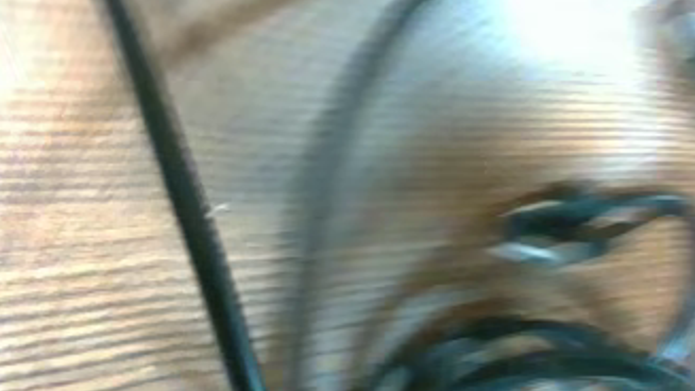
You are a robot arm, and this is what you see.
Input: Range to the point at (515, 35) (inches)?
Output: 5.8 in.
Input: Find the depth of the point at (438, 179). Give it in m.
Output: 0.149 m.
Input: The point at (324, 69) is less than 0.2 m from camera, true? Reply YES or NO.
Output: YES.
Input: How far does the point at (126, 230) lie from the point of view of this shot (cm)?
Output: 11.7 cm.
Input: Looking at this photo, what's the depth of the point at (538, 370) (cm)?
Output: 18.7 cm.
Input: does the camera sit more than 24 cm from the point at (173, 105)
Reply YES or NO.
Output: NO.
